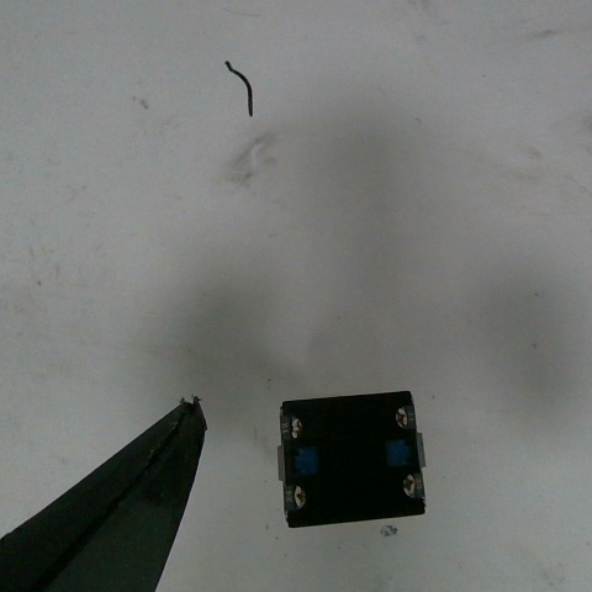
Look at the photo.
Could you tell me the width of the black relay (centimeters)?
3.4 centimeters
